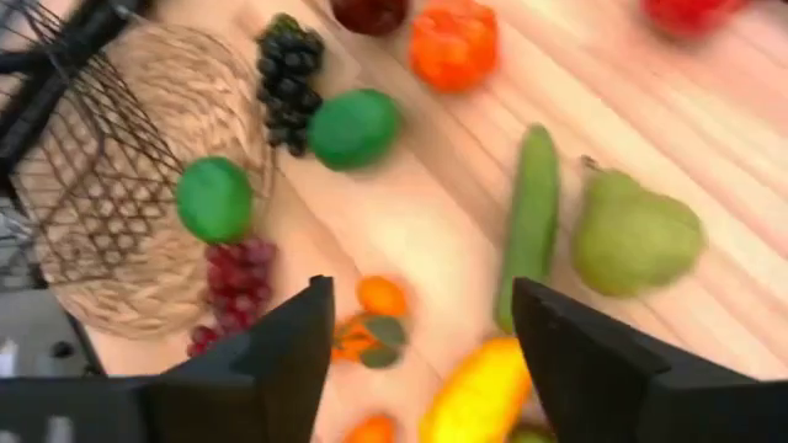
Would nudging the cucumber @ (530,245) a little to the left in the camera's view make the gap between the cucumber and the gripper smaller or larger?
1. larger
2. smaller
2
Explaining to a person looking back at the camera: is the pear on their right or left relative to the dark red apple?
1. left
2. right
1
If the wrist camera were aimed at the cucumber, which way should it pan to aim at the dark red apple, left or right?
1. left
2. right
1
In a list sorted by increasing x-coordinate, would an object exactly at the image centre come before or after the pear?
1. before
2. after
1
